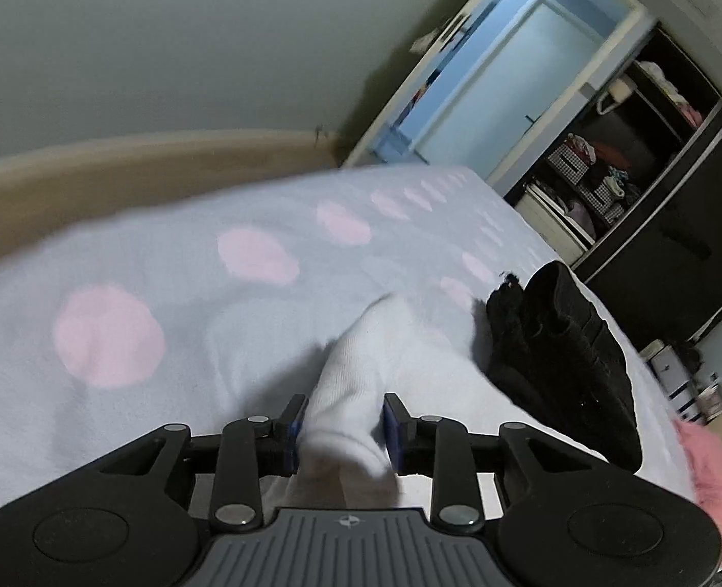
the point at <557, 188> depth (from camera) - 227 cm
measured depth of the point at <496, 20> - 266 cm
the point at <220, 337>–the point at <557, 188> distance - 259 cm
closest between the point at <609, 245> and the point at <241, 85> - The point at <241, 85>
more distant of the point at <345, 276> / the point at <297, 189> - The point at <297, 189>
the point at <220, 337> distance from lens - 23 cm
